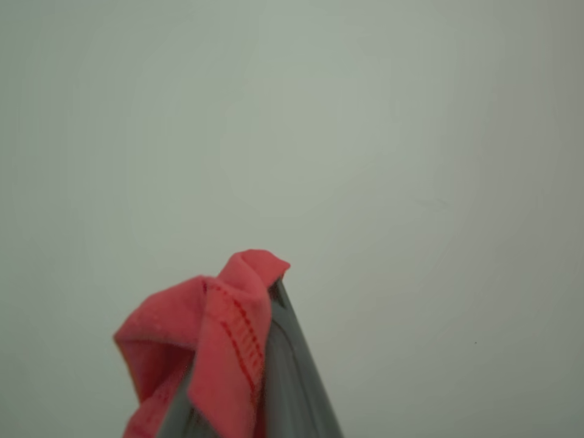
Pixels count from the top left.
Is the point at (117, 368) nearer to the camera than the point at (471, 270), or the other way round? The point at (117, 368).
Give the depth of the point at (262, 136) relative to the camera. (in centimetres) 63.1 centimeters.
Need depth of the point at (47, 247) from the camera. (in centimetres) 55.5 centimeters.
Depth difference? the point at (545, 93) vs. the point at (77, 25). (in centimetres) 14.0 centimeters.
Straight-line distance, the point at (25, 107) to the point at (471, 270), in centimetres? 100.0 centimeters.
